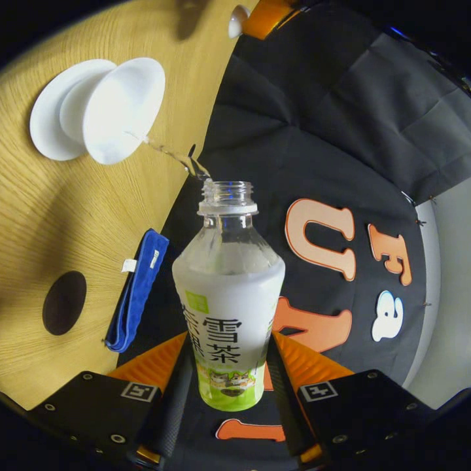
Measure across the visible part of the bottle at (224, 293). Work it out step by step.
True size ~ 4.5 cm
Endpoints: (175, 285), (276, 303)
Apparent size = sqrt((276 - 175)**2 + (303 - 285)**2) = 103 px
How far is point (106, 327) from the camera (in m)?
0.407
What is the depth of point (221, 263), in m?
0.082
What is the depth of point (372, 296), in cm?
61.2
